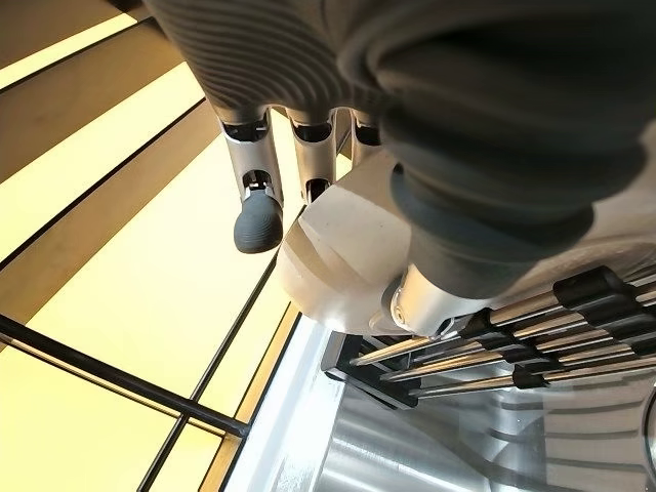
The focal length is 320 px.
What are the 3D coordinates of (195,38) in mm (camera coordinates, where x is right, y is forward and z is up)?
(-31, 73, 52)

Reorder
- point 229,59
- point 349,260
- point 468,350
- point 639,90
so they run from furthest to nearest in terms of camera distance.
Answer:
1. point 468,350
2. point 349,260
3. point 229,59
4. point 639,90

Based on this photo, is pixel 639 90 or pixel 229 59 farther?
pixel 229 59

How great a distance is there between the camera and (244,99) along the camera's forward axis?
90mm

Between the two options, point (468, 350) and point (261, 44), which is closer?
point (261, 44)

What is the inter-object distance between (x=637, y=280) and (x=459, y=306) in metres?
0.10

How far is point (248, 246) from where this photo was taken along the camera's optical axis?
0.390ft

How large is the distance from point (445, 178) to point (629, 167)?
0.03 m

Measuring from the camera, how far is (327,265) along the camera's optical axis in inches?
4.78

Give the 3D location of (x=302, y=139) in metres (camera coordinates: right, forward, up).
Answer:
(-0.012, 0.127, 0.050)

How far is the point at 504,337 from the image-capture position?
0.601 ft

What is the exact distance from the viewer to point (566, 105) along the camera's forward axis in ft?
0.15

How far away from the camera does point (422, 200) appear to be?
7.0 cm

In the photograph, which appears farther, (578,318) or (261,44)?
(578,318)

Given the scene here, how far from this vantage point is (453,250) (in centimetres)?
7.6

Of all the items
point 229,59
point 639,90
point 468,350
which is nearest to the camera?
point 639,90

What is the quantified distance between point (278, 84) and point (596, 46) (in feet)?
0.20

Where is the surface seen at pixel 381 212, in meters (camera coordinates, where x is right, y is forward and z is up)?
(0.015, 0.102, 0.017)

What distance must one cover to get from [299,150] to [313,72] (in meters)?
0.06

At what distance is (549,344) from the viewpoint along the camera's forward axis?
18.2 cm

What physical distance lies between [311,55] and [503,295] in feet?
0.49

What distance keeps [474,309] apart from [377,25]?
0.08 meters

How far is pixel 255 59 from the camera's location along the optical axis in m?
0.07
